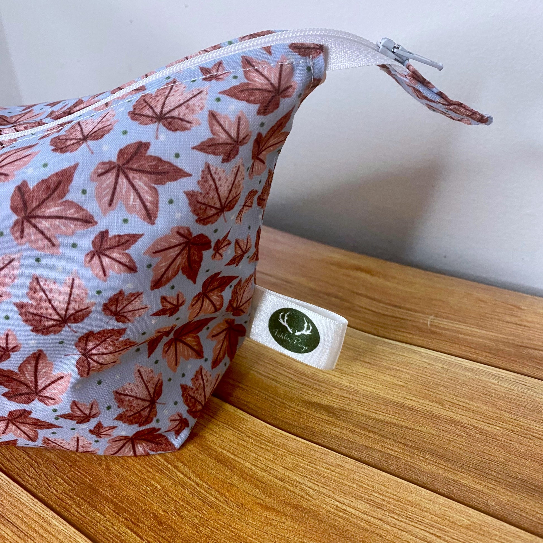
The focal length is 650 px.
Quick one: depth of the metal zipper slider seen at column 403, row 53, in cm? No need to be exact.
24cm.

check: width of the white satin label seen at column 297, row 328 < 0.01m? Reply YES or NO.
NO.

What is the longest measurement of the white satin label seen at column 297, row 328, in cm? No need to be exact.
4cm.

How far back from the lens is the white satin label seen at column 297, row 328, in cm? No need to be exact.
26cm.

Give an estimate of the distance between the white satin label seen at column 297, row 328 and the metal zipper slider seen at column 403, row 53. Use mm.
112mm.

